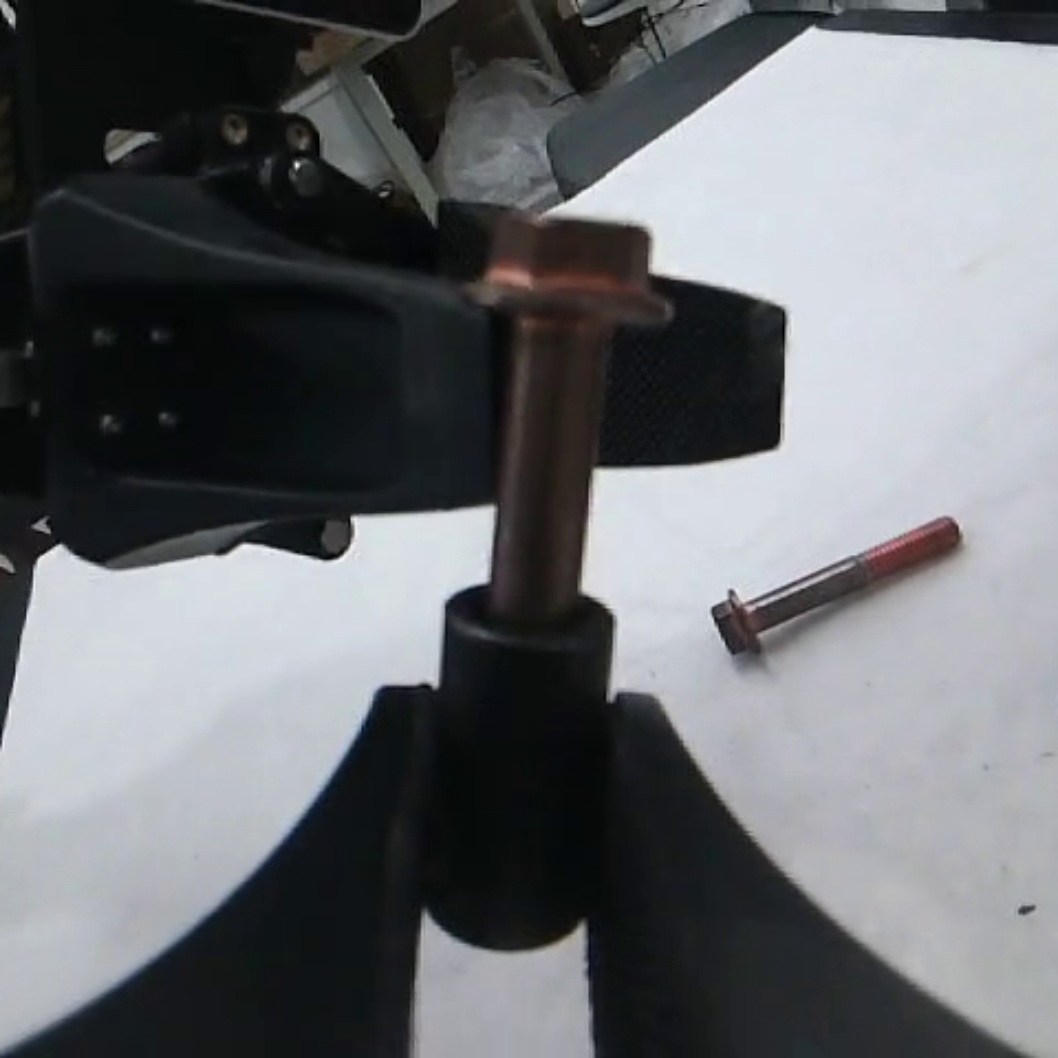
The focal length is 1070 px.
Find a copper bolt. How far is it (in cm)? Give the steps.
Position in the image: (739, 618)
Opposite edges: (720, 630), (955, 547)
Apparent span = sqrt((955 - 720)^2 + (630 - 547)^2) = 249 px
Actual span: about 6.9 cm
Depth = focal length * actual span / apparent span = 1070 * 6.9 / 249 = 29.7 cm
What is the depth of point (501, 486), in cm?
10.3
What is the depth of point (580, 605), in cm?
10.7
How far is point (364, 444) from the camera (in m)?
0.124
